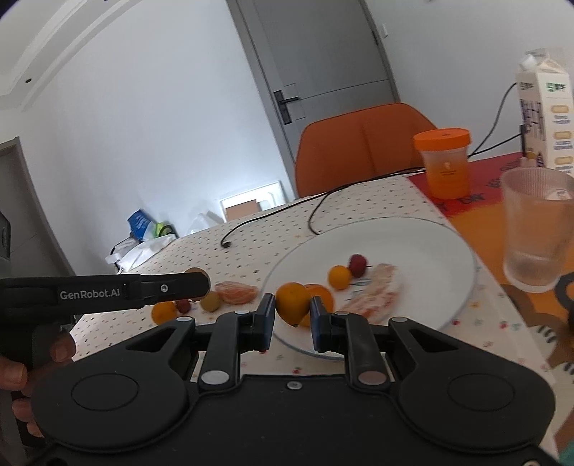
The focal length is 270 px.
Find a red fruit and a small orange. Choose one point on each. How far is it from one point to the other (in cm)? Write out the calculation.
Red fruit: at (357, 262), depth: about 28.1 cm
Small orange: at (339, 275), depth: about 27.0 cm
Offset across the image: about 2.4 cm
Depth offset = 28.1 - 27.0 = 1.1 cm
Straight-line distance = sqrt(offset across the image^2 + depth offset^2) = sqrt(2.4^2 + 1.1^2) = 2.6 cm
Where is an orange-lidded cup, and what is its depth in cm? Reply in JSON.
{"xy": [443, 149], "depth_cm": 35.2}
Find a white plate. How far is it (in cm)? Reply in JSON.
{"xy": [435, 262], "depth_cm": 24.5}
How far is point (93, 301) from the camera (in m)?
0.096
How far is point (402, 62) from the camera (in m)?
1.234
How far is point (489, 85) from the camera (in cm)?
62.4
